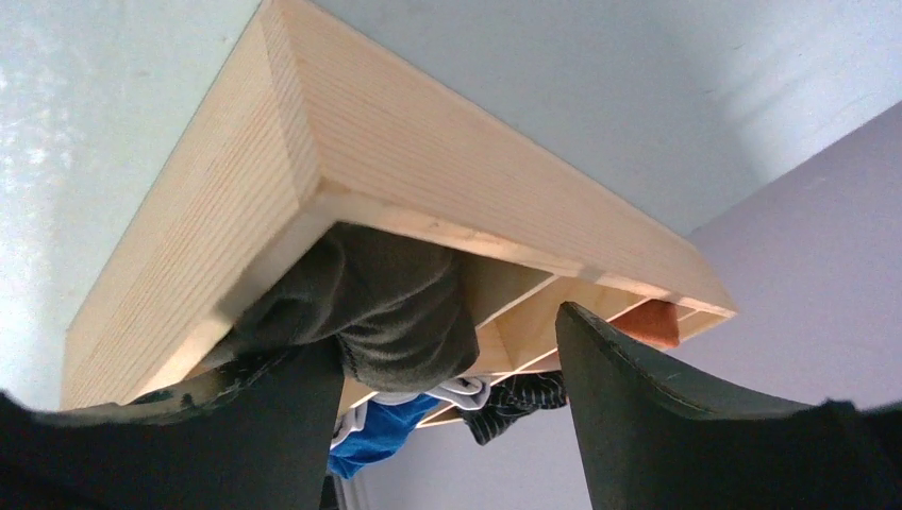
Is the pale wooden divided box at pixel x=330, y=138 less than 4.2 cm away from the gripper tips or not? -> no
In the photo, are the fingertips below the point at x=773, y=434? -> No.
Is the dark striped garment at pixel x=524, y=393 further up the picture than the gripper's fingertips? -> No.
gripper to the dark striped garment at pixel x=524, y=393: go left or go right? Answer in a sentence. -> The dark striped garment at pixel x=524, y=393 is positioned to the gripper's right.
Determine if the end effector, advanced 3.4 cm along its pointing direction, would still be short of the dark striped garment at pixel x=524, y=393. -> no
